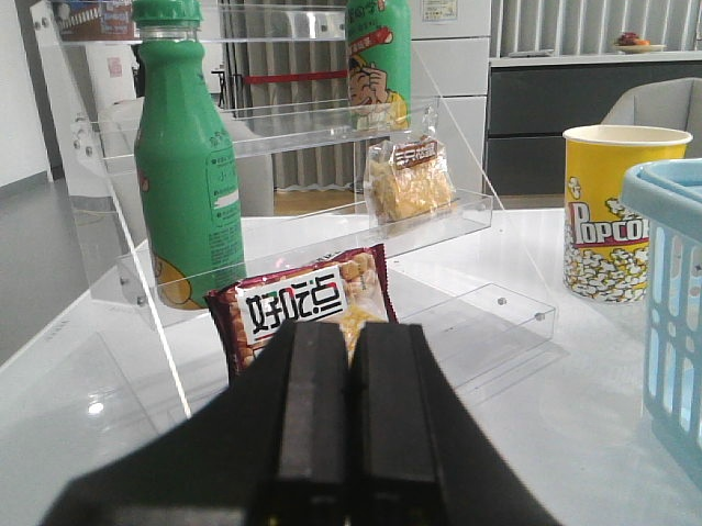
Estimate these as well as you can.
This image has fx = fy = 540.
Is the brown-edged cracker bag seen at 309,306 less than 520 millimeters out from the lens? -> Yep
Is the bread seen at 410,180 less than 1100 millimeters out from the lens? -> Yep
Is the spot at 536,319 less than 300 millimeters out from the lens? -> Nope
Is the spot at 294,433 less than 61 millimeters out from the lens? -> Nope
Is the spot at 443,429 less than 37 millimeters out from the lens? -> Nope
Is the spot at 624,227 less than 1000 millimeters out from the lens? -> Yep
